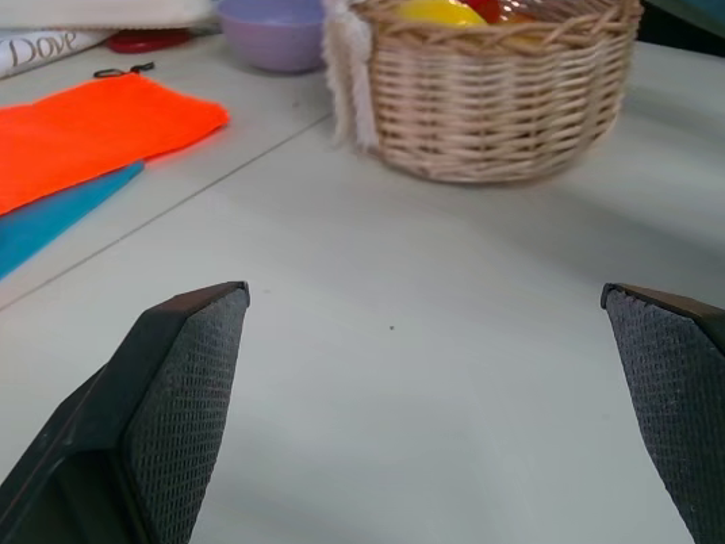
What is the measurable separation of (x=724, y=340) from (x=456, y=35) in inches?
9.86

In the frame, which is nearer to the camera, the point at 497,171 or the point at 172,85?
the point at 497,171

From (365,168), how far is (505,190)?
0.093m

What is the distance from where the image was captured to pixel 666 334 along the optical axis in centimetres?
8.1

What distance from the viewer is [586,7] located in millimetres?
373

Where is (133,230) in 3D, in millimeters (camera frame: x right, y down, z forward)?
(-131, -24, 309)

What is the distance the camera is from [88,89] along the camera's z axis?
445 mm

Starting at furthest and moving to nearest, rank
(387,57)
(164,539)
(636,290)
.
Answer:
(387,57)
(636,290)
(164,539)

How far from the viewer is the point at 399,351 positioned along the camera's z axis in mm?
234

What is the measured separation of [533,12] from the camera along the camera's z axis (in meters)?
0.415

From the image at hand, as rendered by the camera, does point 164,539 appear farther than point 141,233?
No

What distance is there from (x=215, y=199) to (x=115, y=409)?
28.4cm

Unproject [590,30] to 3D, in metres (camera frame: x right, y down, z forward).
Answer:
(0.124, -0.132, 0.284)

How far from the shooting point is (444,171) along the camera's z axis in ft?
1.101

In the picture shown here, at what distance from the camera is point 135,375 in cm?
6.6

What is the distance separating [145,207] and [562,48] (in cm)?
25.7

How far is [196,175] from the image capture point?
35.5cm

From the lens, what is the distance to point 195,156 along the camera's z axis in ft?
1.228

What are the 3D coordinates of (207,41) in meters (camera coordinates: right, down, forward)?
(-0.167, -0.250, 0.577)

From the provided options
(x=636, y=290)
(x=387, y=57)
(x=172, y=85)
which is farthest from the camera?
(x=172, y=85)

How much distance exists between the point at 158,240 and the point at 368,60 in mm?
160

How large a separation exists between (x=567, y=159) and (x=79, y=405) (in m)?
0.331

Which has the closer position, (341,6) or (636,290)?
(636,290)
